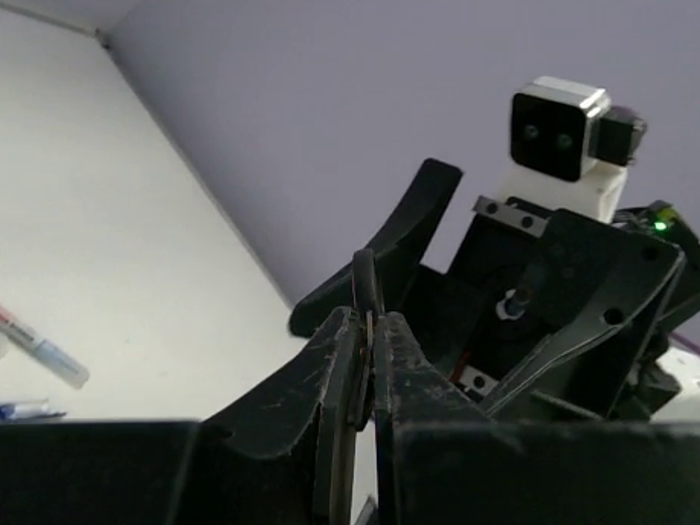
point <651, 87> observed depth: 70 cm
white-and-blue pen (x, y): <3, 324>
